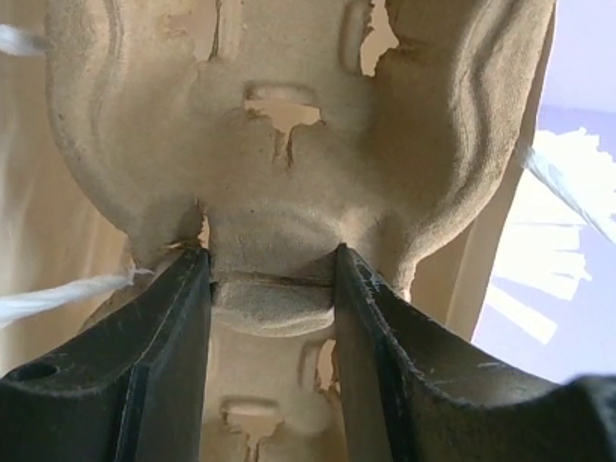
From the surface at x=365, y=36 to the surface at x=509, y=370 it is 100 mm.
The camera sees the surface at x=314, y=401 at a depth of 174 mm.
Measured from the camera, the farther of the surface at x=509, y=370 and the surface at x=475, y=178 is the surface at x=475, y=178.
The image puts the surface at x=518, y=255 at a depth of 469 mm.
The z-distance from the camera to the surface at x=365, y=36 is 150 mm.
